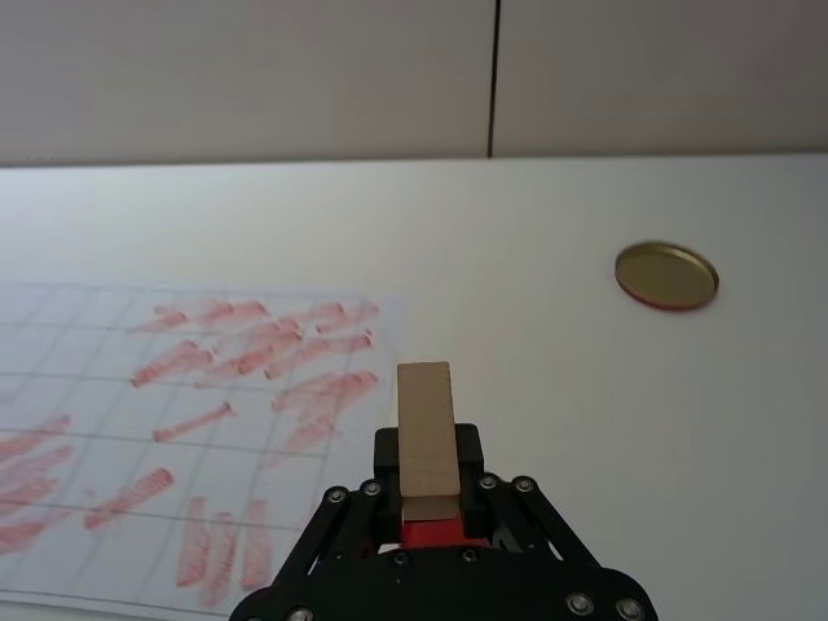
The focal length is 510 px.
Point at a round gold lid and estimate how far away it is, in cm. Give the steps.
Position in the image: (668, 277)
Edge pixels: (616, 276), (718, 276)
Size in pixels = 718 - 616 = 102 px
True size: about 6.7 cm
Depth = focal length * true size / size in pixels = 510 * 6.7 / 102 = 33.5 cm
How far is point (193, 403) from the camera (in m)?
0.302
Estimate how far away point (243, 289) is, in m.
0.363
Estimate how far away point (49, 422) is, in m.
0.296
